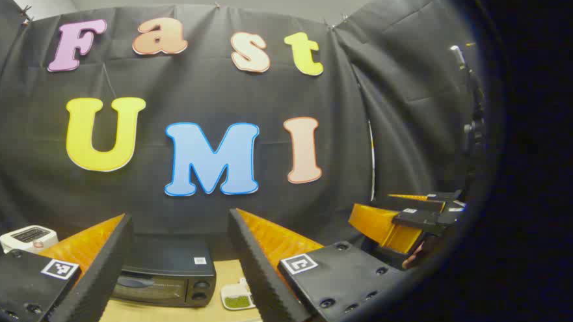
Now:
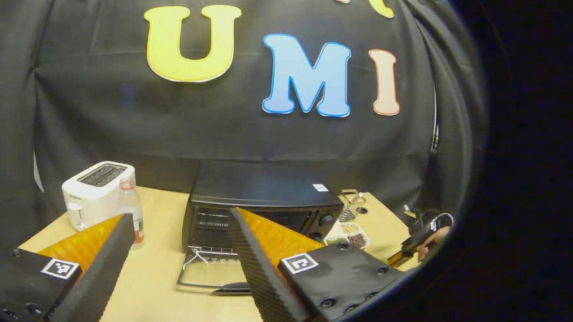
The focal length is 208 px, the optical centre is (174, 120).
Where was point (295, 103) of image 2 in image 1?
[197, 186]
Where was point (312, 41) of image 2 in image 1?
[217, 124]
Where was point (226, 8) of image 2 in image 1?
[133, 100]
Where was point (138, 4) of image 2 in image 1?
[65, 91]
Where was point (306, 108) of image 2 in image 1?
[209, 190]
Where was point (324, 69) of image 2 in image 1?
[227, 152]
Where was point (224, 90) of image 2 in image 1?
[132, 175]
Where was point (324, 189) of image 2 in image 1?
[203, 262]
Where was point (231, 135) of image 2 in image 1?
[136, 214]
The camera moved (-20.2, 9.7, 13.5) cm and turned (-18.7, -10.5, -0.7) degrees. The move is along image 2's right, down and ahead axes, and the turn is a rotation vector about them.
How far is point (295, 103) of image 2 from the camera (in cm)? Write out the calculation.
Same point in image 1: (197, 186)
Lens distortion: too large to triangulate
Depth by eye ≈ 64.0 cm
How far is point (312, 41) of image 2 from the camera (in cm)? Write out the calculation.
Same point in image 1: (217, 124)
Lens distortion: too large to triangulate
Depth by eye ≈ 60.5 cm
